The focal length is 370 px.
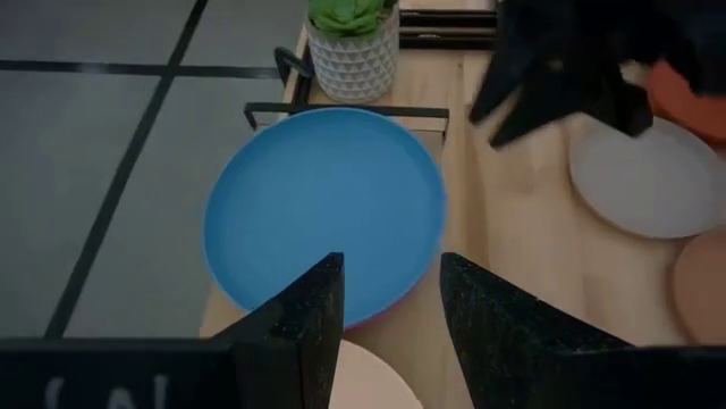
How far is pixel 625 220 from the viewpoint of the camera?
0.464m

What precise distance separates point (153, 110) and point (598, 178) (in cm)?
174.8

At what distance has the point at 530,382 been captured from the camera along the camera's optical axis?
0.061 meters

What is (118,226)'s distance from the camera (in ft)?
4.571

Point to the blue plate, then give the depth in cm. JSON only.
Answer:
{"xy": [323, 216], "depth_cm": 31.5}

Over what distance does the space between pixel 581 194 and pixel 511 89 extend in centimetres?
33.0

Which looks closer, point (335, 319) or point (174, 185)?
point (335, 319)

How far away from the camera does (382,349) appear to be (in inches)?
16.46

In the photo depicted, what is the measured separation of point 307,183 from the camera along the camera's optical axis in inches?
12.79

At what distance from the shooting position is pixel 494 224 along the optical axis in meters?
0.475

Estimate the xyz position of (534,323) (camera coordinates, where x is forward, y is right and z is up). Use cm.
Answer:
(6.5, 3.0, -2.0)

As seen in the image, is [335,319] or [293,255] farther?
[293,255]

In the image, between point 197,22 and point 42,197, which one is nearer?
point 42,197

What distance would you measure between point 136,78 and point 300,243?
1.872 metres

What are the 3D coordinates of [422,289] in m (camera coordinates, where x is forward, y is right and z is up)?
(0.445, 0.069, -0.097)

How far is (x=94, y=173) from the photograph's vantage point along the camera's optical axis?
4.933 ft

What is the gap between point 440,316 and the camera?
1.411 ft

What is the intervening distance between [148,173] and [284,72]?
45.43 inches
